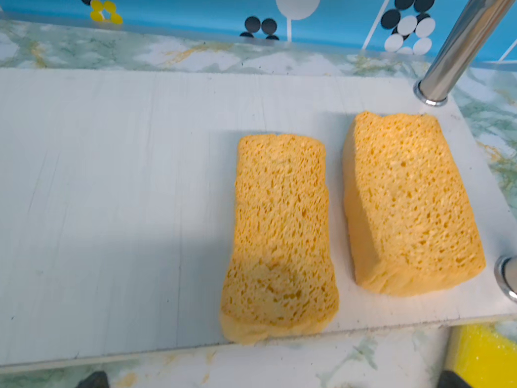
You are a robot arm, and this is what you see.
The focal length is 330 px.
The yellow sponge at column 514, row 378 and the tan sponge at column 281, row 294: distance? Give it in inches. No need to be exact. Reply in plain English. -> The distance of the yellow sponge at column 514, row 378 from the tan sponge at column 281, row 294 is about 7 in.
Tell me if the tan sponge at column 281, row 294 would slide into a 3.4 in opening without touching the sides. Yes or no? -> Yes.
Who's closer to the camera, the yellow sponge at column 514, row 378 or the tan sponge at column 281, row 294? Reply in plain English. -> Comparing the yellow sponge at column 514, row 378 and the tan sponge at column 281, row 294, the smaller distance from the camera belongs to the tan sponge.
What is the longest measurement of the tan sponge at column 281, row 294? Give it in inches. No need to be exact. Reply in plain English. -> Along its longest axis, the tan sponge at column 281, row 294 measures 4 in.
